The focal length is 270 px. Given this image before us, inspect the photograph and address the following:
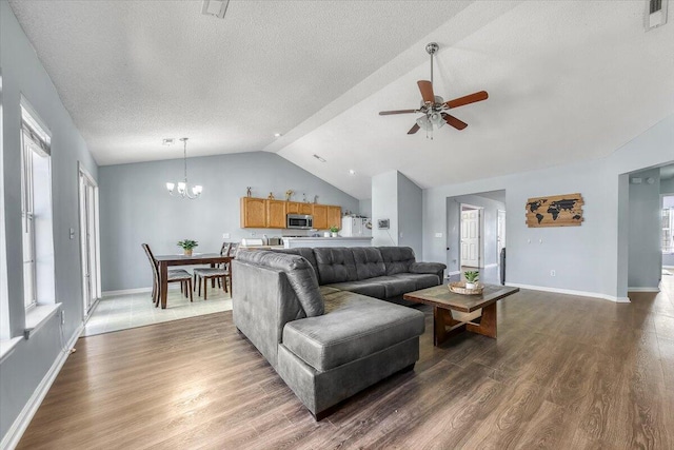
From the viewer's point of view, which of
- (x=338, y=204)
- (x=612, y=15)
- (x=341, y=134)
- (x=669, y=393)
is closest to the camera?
(x=669, y=393)

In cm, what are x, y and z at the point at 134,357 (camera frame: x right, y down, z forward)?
(-184, 120, 250)

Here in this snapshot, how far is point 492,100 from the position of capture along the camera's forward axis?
3.69 m

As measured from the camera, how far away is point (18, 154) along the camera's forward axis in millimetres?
1677

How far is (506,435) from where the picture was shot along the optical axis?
1510 mm

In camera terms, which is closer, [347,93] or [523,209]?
[347,93]

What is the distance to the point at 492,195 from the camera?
732 centimetres

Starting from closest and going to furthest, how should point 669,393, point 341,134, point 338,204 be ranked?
point 669,393 < point 341,134 < point 338,204

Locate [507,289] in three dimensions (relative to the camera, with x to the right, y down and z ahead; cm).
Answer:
(189, 71, 306)

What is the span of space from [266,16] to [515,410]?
3.21 meters

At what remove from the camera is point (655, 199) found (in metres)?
5.22

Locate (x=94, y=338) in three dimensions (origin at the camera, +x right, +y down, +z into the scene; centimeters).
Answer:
(-260, 122, 295)

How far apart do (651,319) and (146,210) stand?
27.0 ft

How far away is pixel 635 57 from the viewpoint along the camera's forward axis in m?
2.78

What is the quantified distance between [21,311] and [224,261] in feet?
10.4

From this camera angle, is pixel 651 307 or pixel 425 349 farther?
pixel 651 307

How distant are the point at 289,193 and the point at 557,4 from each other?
6160 millimetres

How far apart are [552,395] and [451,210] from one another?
18.4ft

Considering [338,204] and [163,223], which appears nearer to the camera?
[163,223]

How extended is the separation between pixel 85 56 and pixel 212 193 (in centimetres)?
441

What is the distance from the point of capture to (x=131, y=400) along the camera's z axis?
1.85m

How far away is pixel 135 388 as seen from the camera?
2.00 metres

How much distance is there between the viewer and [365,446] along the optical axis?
144 centimetres
